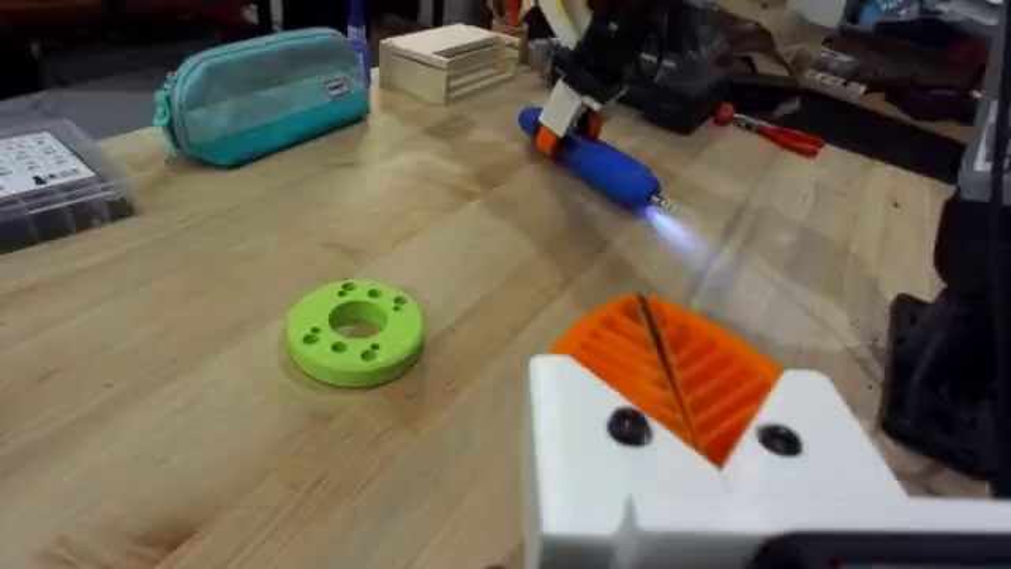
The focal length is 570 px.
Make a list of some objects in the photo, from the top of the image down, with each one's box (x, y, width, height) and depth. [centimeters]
1. wooden box: [379, 24, 139, 80], 73.0 cm
2. teal pencil case: [153, 28, 215, 138], 54.9 cm
3. red pliers: [714, 103, 112, 55], 82.3 cm
4. clear plastic box: [0, 120, 134, 134], 42.9 cm
5. green round disc: [286, 280, 137, 107], 39.4 cm

